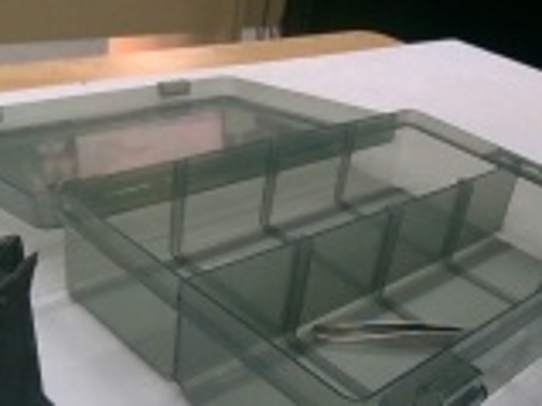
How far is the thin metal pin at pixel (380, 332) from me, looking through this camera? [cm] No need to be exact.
I'd estimate 26 centimeters.

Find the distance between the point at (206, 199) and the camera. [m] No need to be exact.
0.30 meters from the camera.

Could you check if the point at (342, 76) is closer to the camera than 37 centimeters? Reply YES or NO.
NO.

